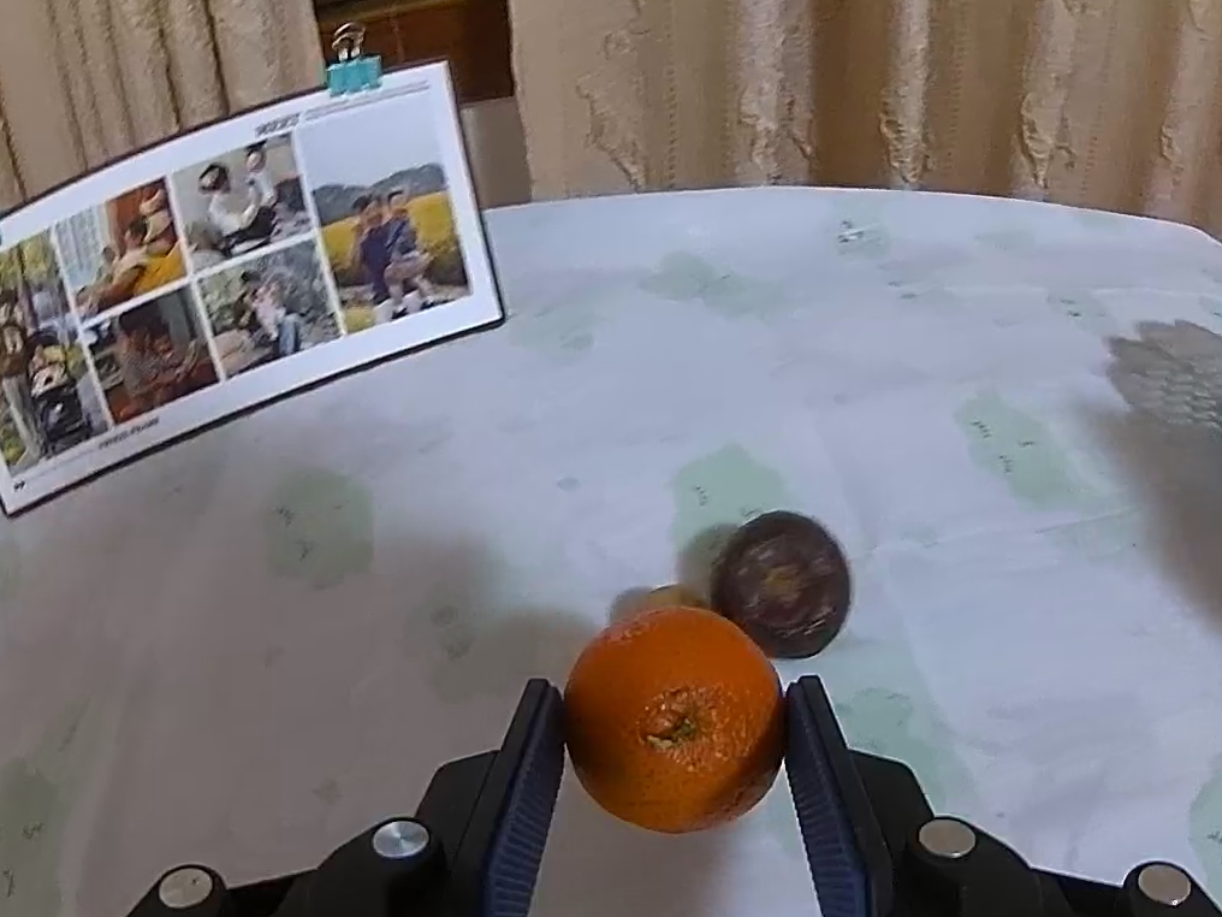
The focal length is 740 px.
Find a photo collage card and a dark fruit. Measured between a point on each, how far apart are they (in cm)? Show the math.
Photo collage card: at (276, 249), depth ≈ 30.4 cm
Dark fruit: at (784, 586), depth ≈ 20.5 cm
Offset across the image ≈ 26.6 cm
Depth offset = 30.4 − 20.5 = 9.9 cm
Total distance = √(offset across the image² + depth offset²) = √(26.6² + 9.9²) = 28.4 cm
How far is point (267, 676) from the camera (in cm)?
20.7
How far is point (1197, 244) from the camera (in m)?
0.49
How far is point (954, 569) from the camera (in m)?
0.23
